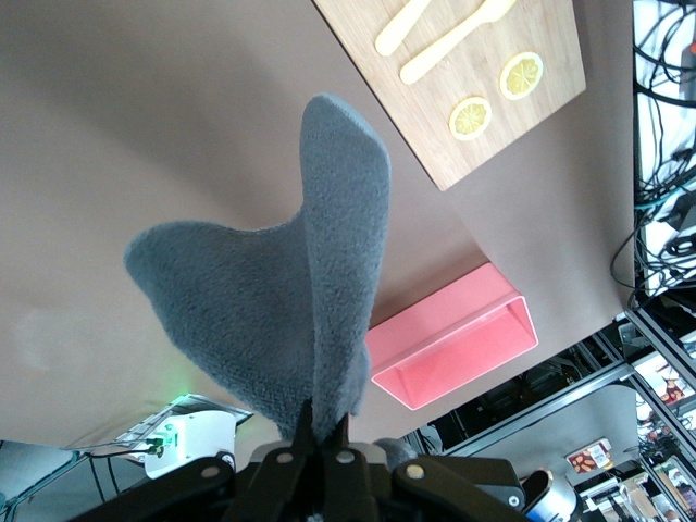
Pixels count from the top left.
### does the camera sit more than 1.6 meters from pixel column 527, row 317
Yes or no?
no

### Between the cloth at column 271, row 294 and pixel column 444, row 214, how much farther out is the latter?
0.516 meters

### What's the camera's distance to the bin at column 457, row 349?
0.997 meters

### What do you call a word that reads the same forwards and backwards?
A palindrome.

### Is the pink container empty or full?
It looks empty.

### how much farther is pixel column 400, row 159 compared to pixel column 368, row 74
0.109 meters

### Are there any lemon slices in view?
Yes, on the wooden board.

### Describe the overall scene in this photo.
A dark gripper holds a bluish-grey cloth above a plain, light-coloured tabletop. A pink rectangular container and a wooden board with lemon slices and two pale utensils are on the table. Metal framing, tangled cables and other equipment can be seen around the edges.

